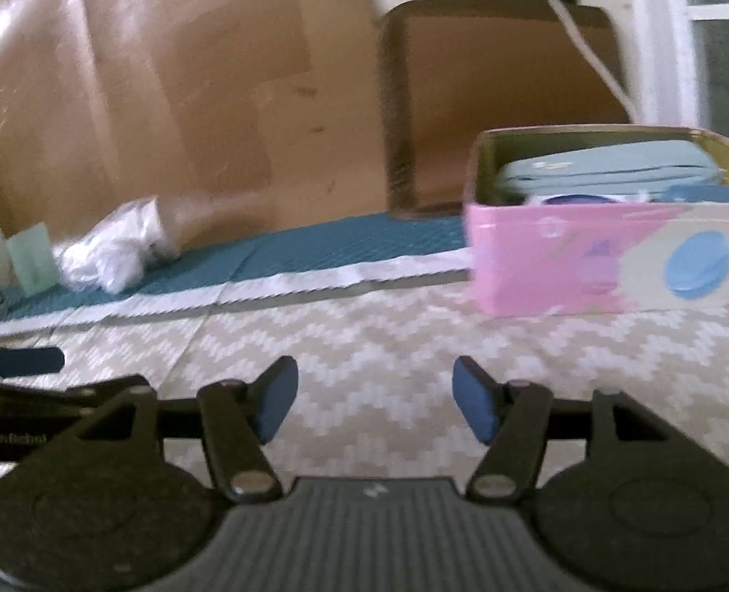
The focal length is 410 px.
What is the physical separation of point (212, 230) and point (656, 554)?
58.5 cm

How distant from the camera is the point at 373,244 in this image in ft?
1.210

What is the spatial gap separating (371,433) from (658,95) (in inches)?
24.32

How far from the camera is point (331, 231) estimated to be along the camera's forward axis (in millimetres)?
433

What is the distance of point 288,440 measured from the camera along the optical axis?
0.564 feet

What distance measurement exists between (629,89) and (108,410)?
0.672 m

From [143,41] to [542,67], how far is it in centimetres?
54.1

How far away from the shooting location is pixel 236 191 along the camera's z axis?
522 mm

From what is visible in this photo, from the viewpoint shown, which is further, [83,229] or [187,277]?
[83,229]

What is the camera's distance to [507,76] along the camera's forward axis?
1.431 feet

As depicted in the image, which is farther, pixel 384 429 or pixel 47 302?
pixel 47 302

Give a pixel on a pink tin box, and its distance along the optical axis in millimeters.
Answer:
(640, 257), 185 millimeters

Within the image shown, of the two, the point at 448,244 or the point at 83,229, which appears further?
the point at 83,229

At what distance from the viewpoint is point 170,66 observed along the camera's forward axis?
0.436 metres

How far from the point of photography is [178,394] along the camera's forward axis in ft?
0.700

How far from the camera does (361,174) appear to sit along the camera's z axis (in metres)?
0.515

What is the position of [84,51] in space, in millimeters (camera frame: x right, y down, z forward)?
(-420, -350, 409)

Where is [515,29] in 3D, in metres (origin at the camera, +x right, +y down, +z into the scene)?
(0.189, -0.336, 0.407)
